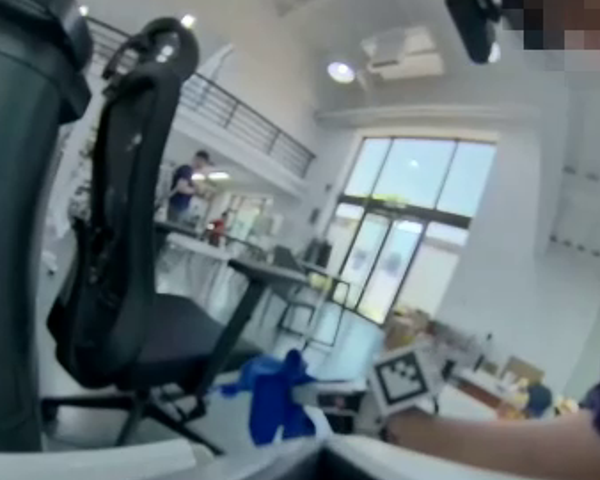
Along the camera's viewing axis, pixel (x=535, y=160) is 3.53 m out.
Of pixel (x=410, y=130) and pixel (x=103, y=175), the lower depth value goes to pixel (x=103, y=175).
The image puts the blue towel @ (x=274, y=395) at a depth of 0.30 m.
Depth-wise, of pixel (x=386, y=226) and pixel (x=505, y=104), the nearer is pixel (x=505, y=104).
